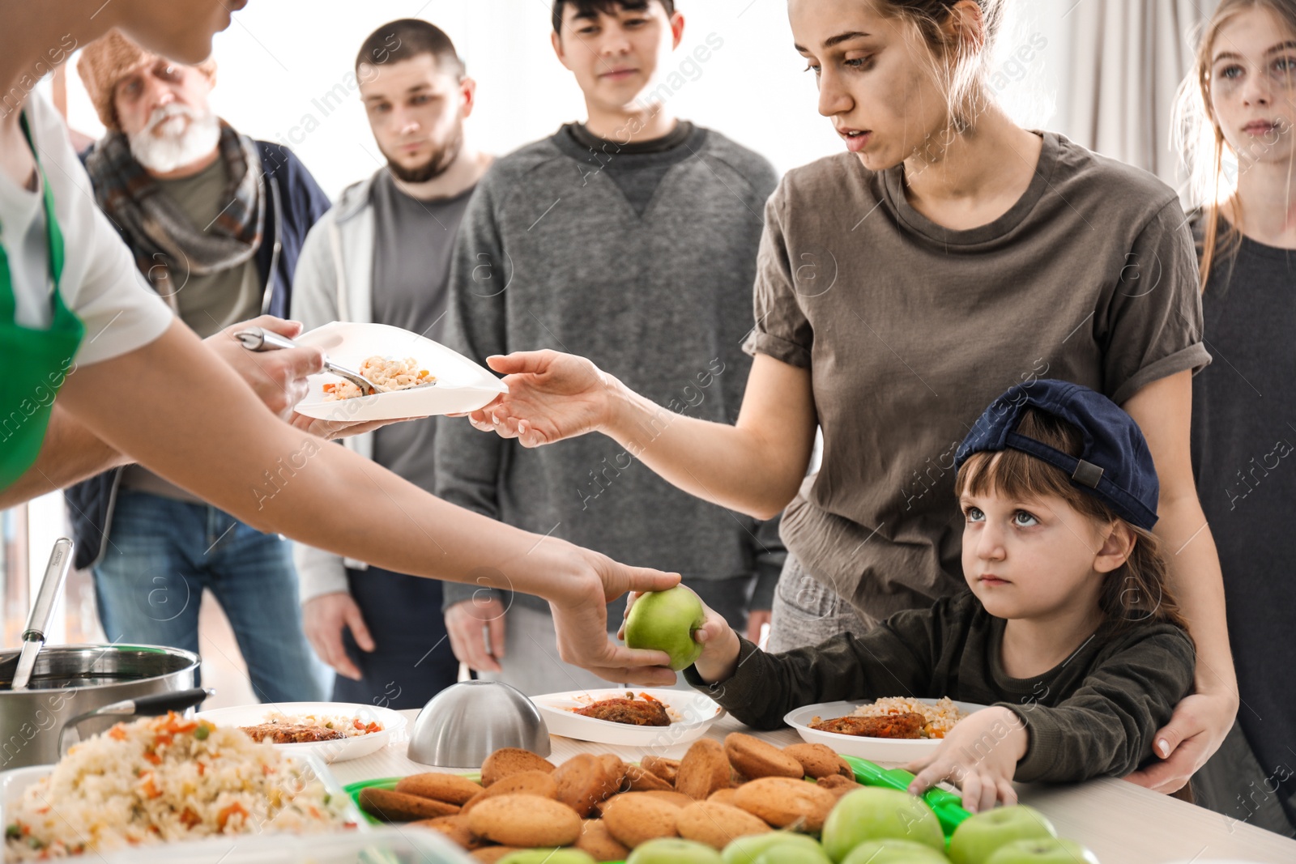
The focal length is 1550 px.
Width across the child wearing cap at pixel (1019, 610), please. 0.35 meters
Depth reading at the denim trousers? 2.30 meters
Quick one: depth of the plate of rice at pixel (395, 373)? 1.60 meters
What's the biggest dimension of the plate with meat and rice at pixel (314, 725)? 0.19 meters
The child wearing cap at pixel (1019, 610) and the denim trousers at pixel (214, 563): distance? 1.28 meters
